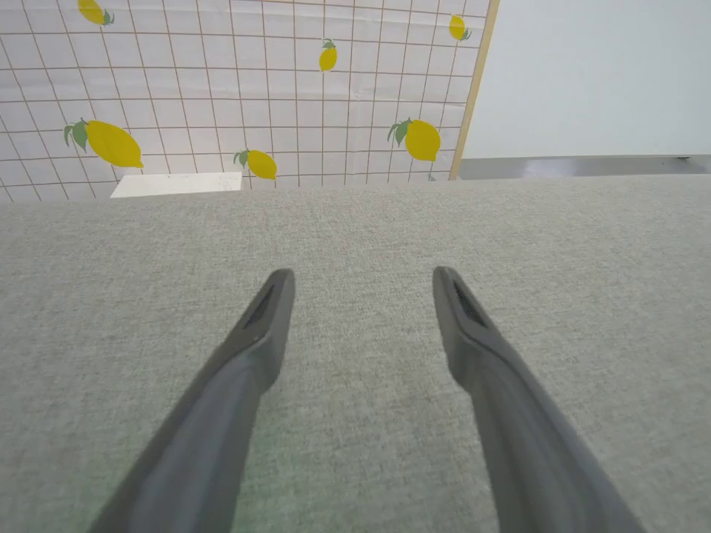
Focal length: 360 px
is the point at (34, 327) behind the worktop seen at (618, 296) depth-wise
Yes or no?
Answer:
no
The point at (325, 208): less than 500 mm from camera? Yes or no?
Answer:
yes
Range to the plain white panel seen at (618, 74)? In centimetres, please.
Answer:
99.0 cm
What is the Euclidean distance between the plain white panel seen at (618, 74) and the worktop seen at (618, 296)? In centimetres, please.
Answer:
115.8 cm
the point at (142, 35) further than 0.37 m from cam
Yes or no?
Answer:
yes
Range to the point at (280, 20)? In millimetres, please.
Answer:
574 mm
